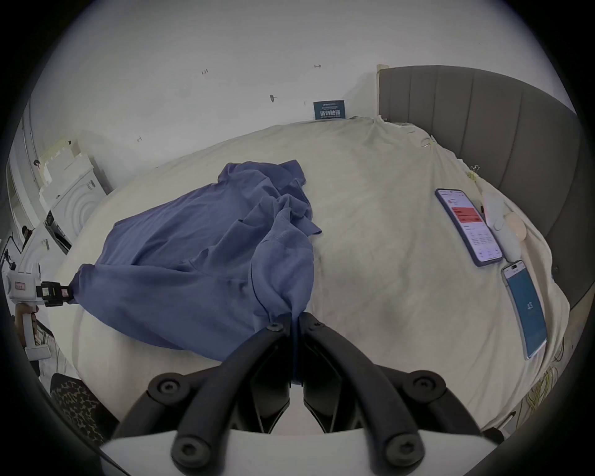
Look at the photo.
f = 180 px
Please tell me the depth of the point at <195, 204> as seen from the camera. [centimetres]
roughly 33.6 cm

From the camera's point of view, which is nearer: the point at <420, 307> or the point at <364, 221>?
the point at <420, 307>

The point at <298, 89> and the point at <394, 277>: which of them is farther from the lens?
the point at <298, 89>

